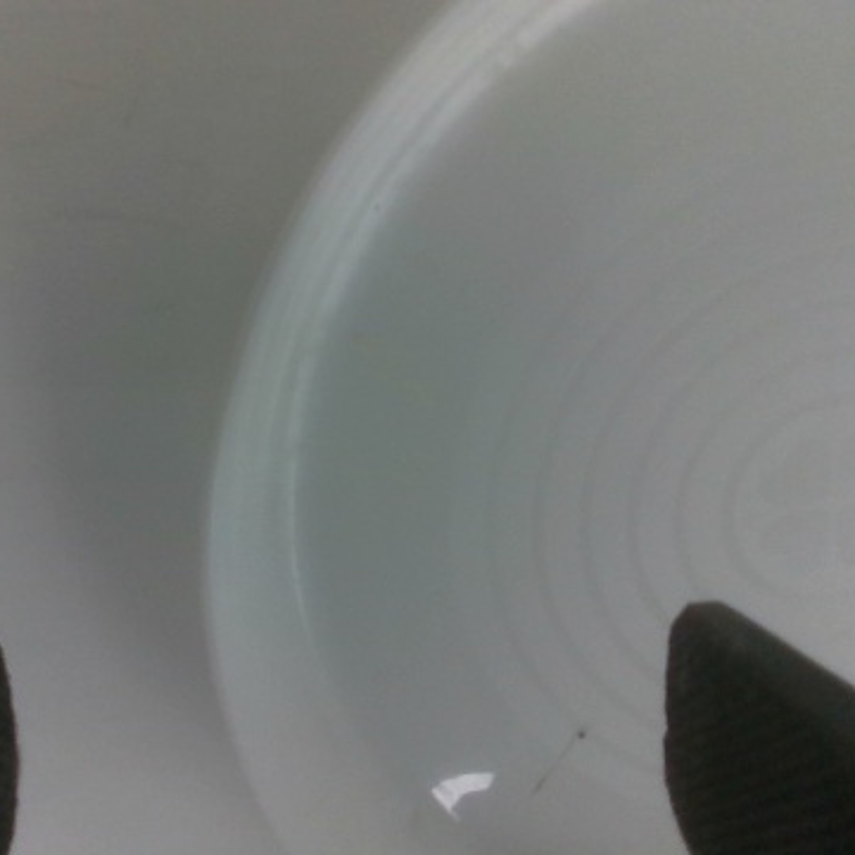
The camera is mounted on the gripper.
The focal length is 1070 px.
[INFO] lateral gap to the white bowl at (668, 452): 4.7 centimetres right
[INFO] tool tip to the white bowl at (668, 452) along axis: 4.1 centimetres
